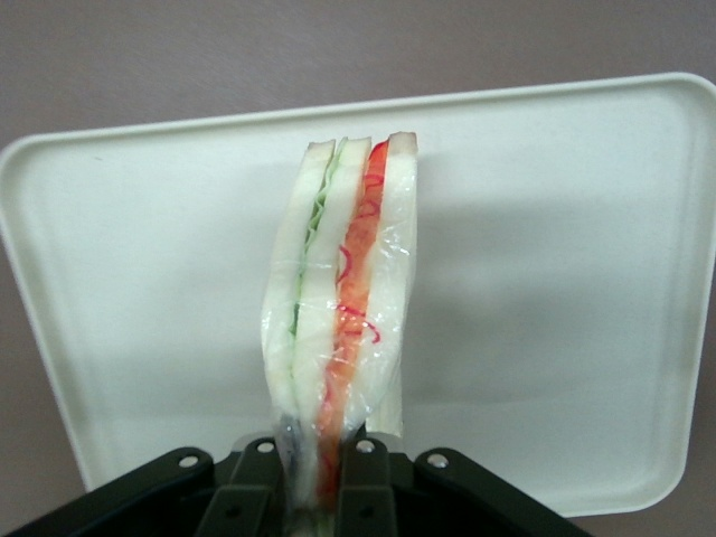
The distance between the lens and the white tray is 25 cm.
